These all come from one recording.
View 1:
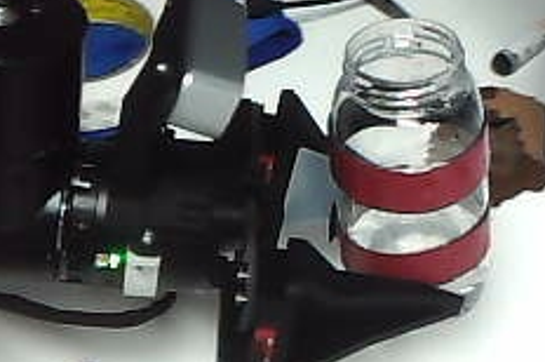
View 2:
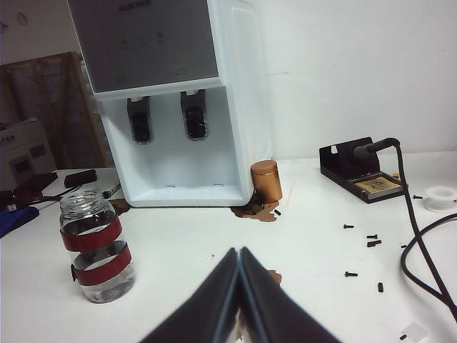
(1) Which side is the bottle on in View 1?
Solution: right
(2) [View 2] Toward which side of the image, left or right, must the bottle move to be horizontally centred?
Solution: right
